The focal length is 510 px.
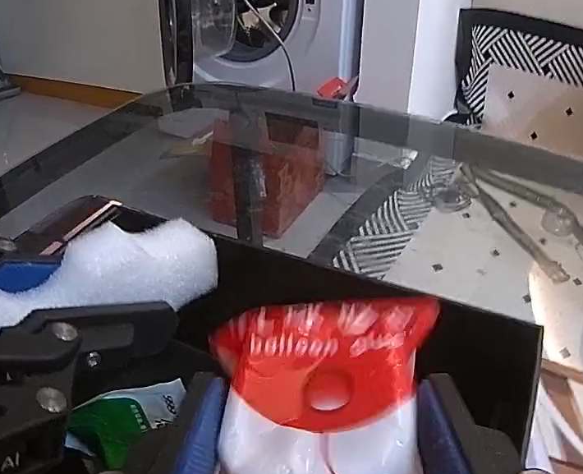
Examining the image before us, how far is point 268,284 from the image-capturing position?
18.4cm

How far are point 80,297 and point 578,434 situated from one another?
0.689ft

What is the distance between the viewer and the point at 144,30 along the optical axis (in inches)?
58.44

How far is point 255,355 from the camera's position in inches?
4.55

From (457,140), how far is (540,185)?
0.302ft

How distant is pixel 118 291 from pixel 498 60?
4.960 feet

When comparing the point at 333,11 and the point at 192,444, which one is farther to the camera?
the point at 333,11

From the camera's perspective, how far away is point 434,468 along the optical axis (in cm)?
8.8

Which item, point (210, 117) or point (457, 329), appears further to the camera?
point (210, 117)

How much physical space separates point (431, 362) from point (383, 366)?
0.066 m

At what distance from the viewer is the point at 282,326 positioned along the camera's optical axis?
0.120 meters

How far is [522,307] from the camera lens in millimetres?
290

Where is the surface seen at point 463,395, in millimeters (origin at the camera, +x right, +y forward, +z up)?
(61, 166, -56)

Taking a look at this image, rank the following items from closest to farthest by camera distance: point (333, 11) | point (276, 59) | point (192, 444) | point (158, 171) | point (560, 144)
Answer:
point (192, 444) → point (158, 171) → point (333, 11) → point (276, 59) → point (560, 144)

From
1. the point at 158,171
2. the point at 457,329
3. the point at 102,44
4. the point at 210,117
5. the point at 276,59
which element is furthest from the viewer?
the point at 102,44

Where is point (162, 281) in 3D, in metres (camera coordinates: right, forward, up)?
(-0.042, 0.159, -0.014)

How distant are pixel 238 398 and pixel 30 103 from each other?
7.074 feet

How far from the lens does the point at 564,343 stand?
0.259 meters

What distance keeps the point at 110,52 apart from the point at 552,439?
1780 millimetres

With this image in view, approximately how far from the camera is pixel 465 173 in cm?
43.6

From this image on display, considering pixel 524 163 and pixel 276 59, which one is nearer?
pixel 524 163

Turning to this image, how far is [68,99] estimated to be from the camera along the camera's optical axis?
186.8cm

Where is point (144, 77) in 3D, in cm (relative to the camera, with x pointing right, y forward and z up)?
(-50.0, 160.2, 54.2)
